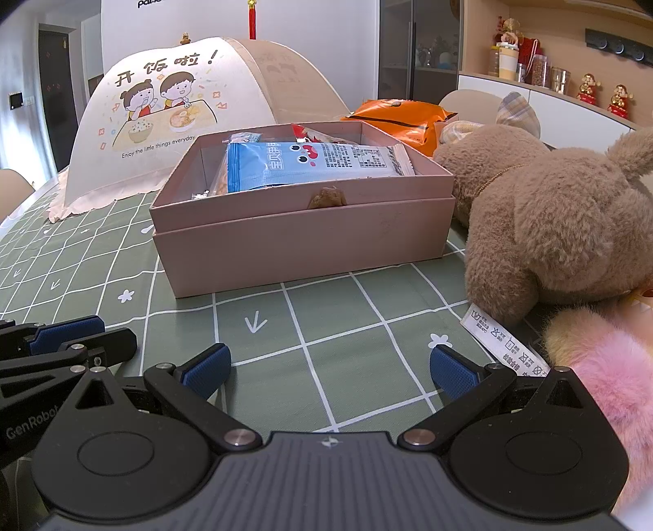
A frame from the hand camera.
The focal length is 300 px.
Q: does the spot at pixel 529,134 sit further than 10 centimetres away from the lens
Write 1 for yes and 0 for no.
A: 1
Q: Between the spot at pixel 496,219 and the spot at pixel 529,134, what's the distance?
A: Close to 12.4 centimetres.
Q: Distance of the spot at pixel 373,300 relative to the spot at pixel 122,151?
A: Straight line: 41.5 centimetres.
Q: Report the depth value at the spot at pixel 424,159.
A: 21.9 centimetres or so.
